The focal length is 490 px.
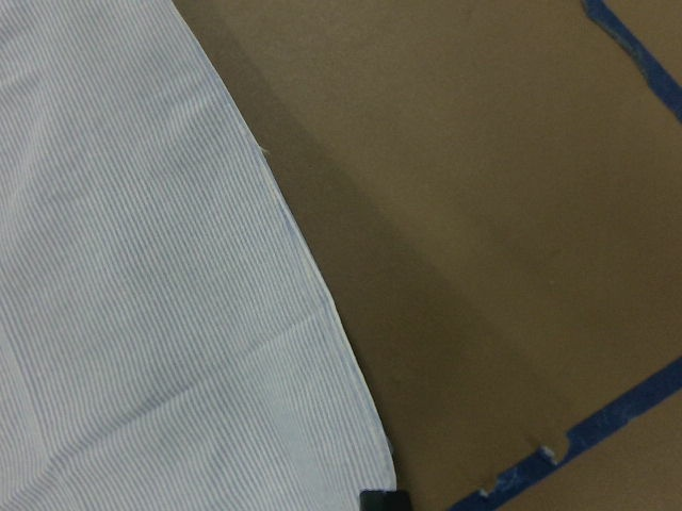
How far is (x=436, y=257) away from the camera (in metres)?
0.215

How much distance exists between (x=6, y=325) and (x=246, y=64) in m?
0.173

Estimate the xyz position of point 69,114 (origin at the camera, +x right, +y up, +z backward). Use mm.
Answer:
(-138, 71, -249)

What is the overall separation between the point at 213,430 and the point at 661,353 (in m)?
0.188

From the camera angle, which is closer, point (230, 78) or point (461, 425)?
point (461, 425)

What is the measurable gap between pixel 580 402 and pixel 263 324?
0.135 metres

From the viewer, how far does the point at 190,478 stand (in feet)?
0.697

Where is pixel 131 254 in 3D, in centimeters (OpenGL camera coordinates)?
(-10.0, 0.0, -23.4)

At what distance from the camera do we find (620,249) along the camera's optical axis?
204 millimetres

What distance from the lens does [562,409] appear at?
19.9 cm

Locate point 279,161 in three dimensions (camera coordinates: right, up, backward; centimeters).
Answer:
(-2.9, 4.4, -23.2)

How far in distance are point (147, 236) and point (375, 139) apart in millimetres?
117

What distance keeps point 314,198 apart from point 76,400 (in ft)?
0.470

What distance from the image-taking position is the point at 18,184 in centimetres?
24.6

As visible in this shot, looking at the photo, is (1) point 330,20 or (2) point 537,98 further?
(1) point 330,20

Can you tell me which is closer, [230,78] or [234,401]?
[234,401]

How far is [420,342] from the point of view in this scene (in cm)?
21.1

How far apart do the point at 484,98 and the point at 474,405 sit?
0.134 m

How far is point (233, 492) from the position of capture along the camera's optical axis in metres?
0.209

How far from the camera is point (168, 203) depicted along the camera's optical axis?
236 millimetres

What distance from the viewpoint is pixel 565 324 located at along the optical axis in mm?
203
